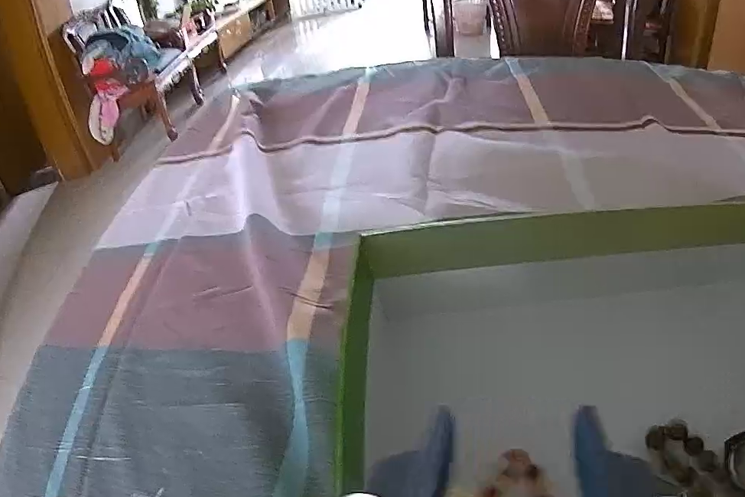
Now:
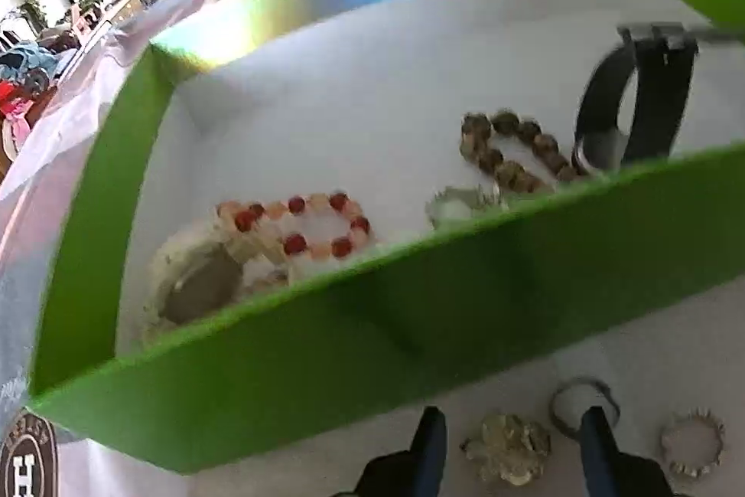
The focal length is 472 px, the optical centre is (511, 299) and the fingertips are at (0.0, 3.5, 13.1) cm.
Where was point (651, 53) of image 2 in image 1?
out of view
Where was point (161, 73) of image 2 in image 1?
[368, 269]
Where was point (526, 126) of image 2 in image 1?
[693, 439]
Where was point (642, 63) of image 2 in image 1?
out of view
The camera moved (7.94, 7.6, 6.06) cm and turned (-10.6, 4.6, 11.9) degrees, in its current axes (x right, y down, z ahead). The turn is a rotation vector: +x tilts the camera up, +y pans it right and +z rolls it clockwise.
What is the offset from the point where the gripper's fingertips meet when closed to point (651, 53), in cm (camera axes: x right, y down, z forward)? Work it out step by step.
Match in image 1: out of view, so can't triangulate
Depth: about 11.4 cm
Right of the camera: about 3.9 cm
Down from the camera: about -6.8 cm
From the fingertips = (right, down, depth) - fingertips = (3.9, -6.8, 11.4) - (0.0, 3.5, 13.1) = (3.9, -10.3, -1.7) cm
Between the fingers? no
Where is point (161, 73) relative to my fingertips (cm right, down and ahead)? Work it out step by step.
Match in image 1: (368, 269)
Lens distortion: too large to triangulate
Depth: about 17.7 cm
Right of the camera: about -18.6 cm
Down from the camera: about -12.0 cm
From the fingertips = (right, down, depth) - fingertips = (-18.6, -12.0, 17.7) - (0.0, 3.5, 13.1) = (-18.6, -15.5, 4.6) cm
Between the fingers? no
